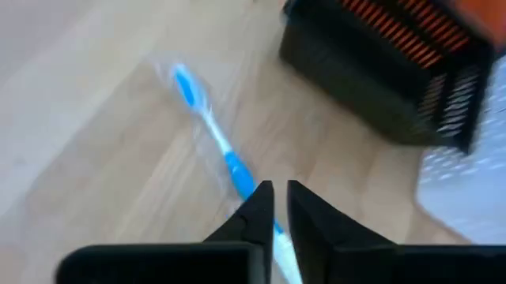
- How far do I need to slide sideways to line up with the toothbrush seen at <192, 91>?
- left: 5.3 cm
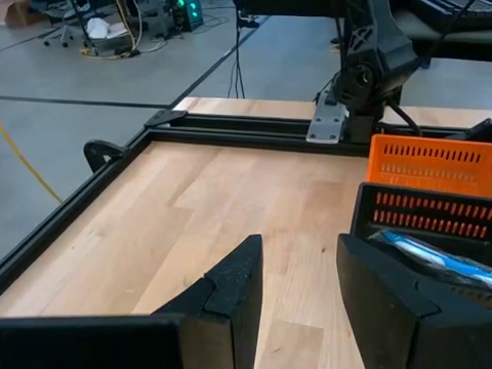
- How far do I need to slide sideways to line up with the orange basket seen at <445, 165>?
- right: 22.0 cm
